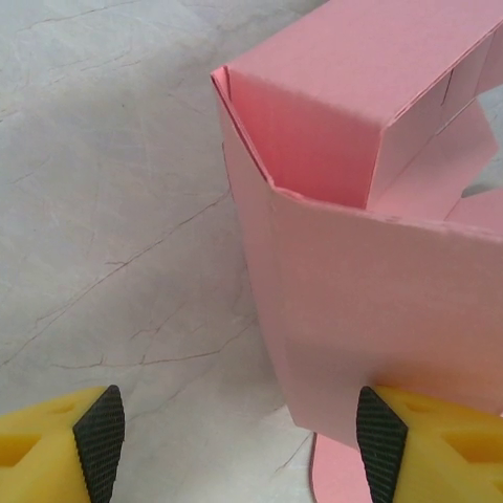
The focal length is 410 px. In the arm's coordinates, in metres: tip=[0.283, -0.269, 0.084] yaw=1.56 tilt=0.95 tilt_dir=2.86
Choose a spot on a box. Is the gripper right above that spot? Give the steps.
Box: pixel (410, 304)
Where the gripper would land: (177, 424)
Gap right in the image ≈ 0.019 m
Gap up in the image ≈ 0.015 m
Image right, in the arm's axes = (cos(yaw), sin(yaw)) = (cos(1.56), sin(1.56)) = (0.011, 1.000)
Image up, in the arm's axes = (-sin(yaw), cos(yaw)) = (-1.000, 0.011)
Move = gap right × image right + gap up × image up = 0.019 × (0.011, 1.000) + 0.015 × (-1.000, 0.011) = (-0.015, 0.019) m
New position = tip + move = (0.283, -0.269) + (-0.015, 0.019) = (0.268, -0.250) m
Distance to move = √((-0.015)² + 0.019²) = 0.024 m
Lined up (within 0.02 m)? 0.024 ≥ 0.02, so no
